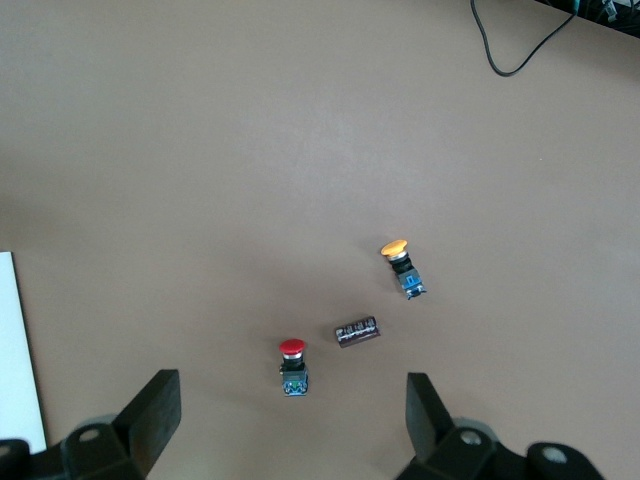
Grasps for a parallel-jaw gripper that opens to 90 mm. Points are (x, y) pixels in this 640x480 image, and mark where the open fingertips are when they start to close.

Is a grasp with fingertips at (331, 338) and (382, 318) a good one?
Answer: Yes

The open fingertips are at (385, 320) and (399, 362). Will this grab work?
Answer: No

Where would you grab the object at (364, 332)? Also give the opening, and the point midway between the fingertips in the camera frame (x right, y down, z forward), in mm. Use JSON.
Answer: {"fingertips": [[352, 315], [362, 344]], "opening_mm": 47, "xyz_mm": [52, 132, 577]}

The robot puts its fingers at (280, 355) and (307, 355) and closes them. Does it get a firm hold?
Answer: Yes

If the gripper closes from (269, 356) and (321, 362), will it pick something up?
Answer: Yes

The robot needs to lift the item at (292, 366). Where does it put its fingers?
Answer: [[275, 365], [314, 363]]

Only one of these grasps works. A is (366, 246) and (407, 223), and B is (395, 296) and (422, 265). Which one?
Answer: B

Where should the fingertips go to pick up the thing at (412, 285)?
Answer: [[387, 274], [417, 260]]

